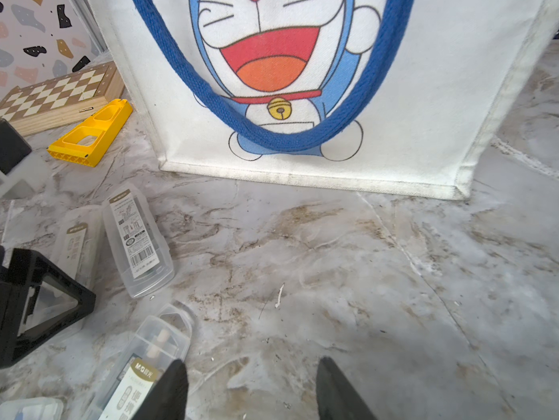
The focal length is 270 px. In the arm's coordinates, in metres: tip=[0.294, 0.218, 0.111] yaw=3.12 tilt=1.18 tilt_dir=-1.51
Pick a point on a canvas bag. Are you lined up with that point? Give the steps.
Canvas bag: at (357, 85)
Going straight down, the gripper lands at: (285, 412)
Offset right in the picture ≈ 0.066 m
Offset up in the picture ≈ 0.133 m
Picture right, in the arm's axes = (cos(yaw), sin(yaw)) = (cos(3.12), sin(3.12)) = (-1.000, 0.022)
Picture up, in the arm's axes = (-sin(yaw), cos(yaw)) = (-0.022, -1.000)
Move = offset right × picture right + offset up × picture up = 0.066 × (-1.000, 0.022) + 0.133 × (-0.022, -1.000) = (-0.069, -0.132) m
New position = tip + move = (0.294, 0.218) + (-0.069, -0.132) = (0.225, 0.086) m
Length of the move = √((-0.069)² + (-0.132)²) = 0.149 m
Lined up (within 0.02 m)? 0.149 ≥ 0.02, so no
